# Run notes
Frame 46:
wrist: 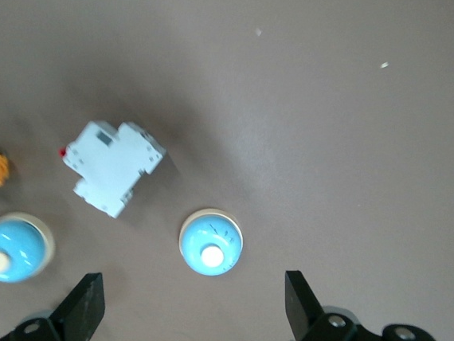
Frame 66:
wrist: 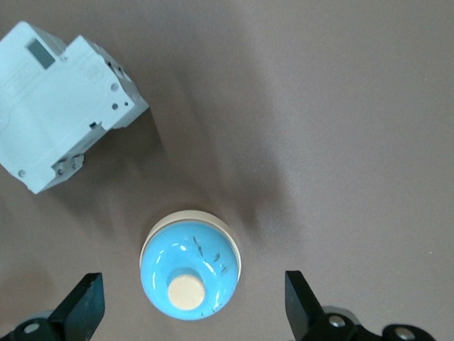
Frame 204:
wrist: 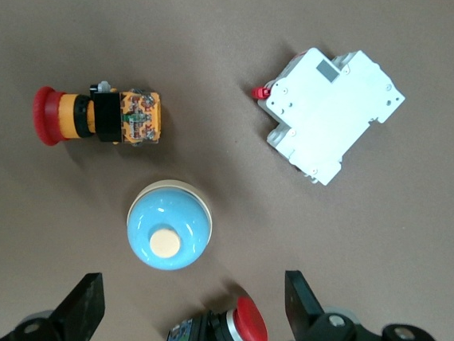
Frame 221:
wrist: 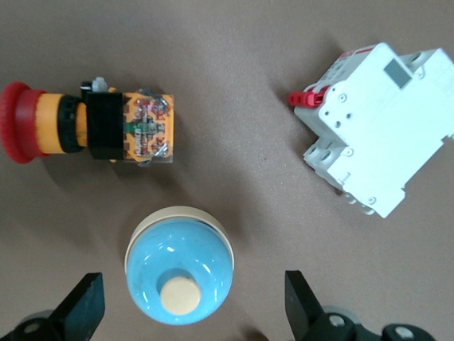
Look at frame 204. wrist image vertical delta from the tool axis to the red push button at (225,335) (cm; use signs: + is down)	+7.3
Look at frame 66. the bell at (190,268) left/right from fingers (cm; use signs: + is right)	-0.2
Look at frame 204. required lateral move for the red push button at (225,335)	right
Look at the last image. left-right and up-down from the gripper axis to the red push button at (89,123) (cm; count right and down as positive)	(-4.5, -8.0)
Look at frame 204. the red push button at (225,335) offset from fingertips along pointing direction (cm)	5.4
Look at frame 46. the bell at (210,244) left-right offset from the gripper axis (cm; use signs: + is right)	+0.8
